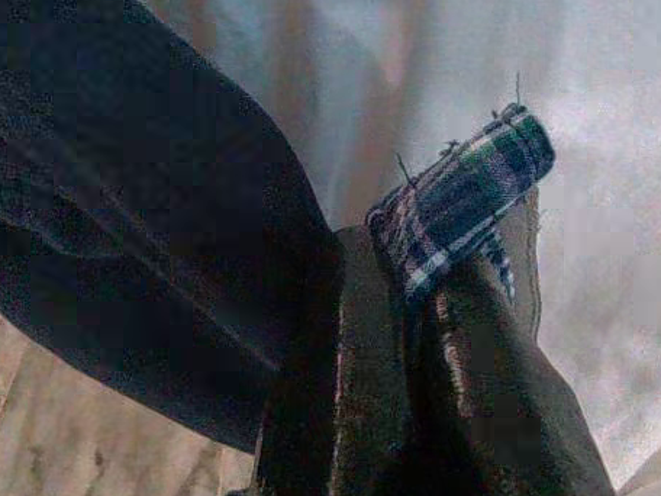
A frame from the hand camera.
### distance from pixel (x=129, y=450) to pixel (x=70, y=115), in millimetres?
716

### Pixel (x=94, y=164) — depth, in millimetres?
91

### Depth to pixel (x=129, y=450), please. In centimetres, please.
72.4

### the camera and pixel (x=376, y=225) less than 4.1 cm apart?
No.

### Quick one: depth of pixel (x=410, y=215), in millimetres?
73

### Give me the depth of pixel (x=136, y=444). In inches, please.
28.6

